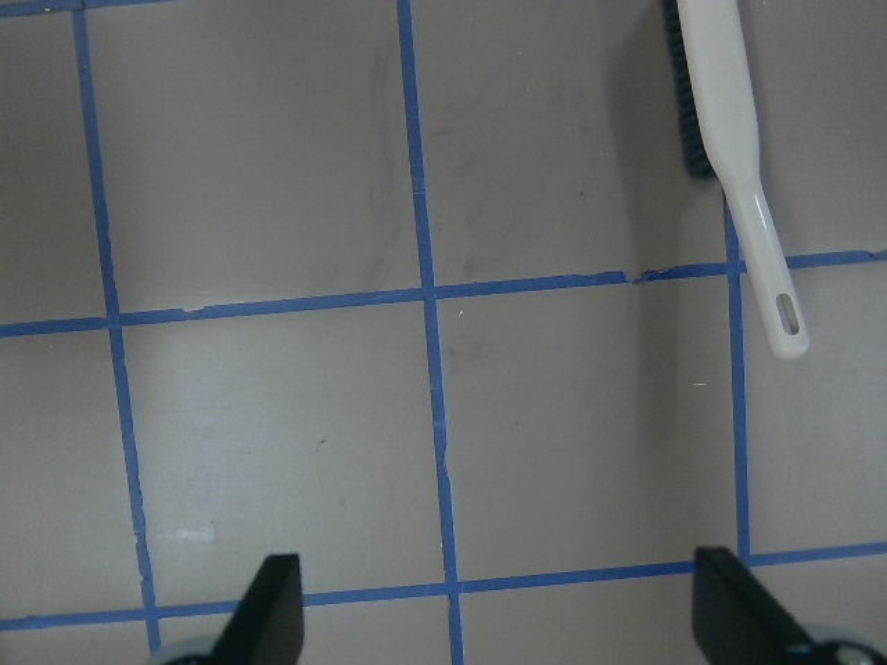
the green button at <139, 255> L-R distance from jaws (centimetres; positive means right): not in the image
